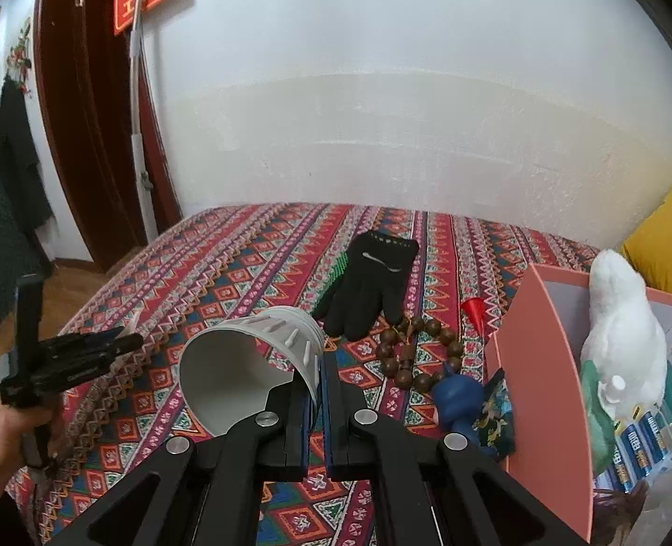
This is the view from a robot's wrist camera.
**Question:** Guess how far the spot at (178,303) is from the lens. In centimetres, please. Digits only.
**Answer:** 40.6

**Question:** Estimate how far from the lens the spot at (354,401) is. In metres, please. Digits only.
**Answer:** 0.092

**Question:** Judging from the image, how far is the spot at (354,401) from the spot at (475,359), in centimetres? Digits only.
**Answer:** 26.6

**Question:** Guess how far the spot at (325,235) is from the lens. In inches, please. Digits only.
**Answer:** 21.4

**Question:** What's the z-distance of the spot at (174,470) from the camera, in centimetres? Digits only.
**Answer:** 5.1

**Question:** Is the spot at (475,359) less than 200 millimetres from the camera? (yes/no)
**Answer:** no

